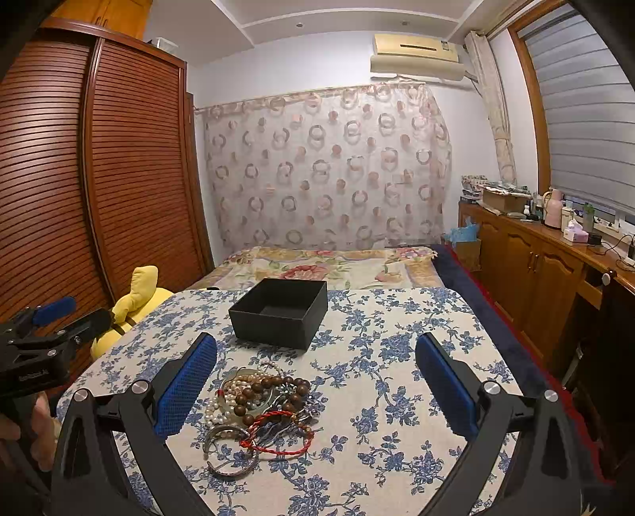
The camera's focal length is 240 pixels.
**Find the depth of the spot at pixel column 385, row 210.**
approximately 2.14m

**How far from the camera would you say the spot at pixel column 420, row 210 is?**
approximately 2.06m

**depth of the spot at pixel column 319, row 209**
approximately 2.21m

